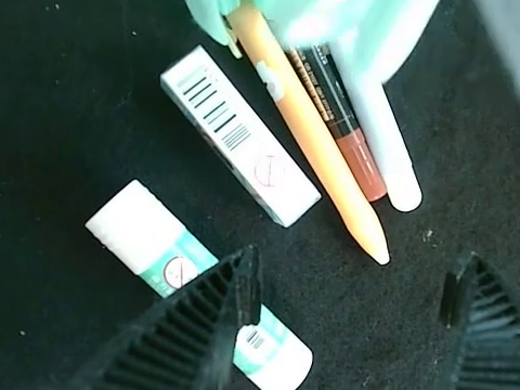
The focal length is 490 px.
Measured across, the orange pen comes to 1.1 centimeters.
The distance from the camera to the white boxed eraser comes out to 16.1 centimeters.
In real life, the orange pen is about 10.6 centimeters long.
